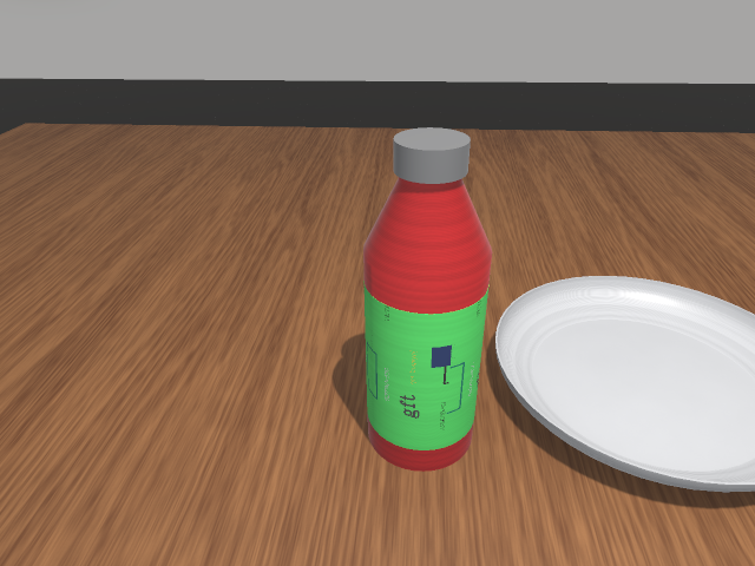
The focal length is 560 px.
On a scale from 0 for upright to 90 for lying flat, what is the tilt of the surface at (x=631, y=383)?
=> 90 deg.
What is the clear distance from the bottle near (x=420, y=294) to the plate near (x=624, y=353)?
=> 0.8 inches.
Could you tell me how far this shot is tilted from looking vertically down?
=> 59 deg.
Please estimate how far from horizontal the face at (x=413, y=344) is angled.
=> 90 deg.
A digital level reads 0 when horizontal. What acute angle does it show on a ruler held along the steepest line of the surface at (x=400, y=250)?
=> 65 deg.
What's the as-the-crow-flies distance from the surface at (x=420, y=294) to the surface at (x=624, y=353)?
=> 7.5 inches.
